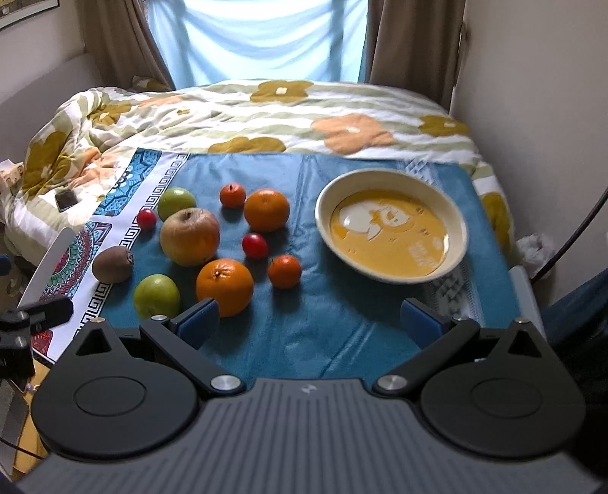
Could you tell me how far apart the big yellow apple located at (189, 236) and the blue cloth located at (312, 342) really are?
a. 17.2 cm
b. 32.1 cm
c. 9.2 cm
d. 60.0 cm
a.
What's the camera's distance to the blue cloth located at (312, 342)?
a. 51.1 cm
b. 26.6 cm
b.
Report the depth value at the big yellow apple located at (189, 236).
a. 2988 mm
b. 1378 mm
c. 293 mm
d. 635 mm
c.
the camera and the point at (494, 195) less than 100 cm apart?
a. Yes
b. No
a.
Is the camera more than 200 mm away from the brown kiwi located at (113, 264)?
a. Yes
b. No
a.
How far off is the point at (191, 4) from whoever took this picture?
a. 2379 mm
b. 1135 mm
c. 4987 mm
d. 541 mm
b.
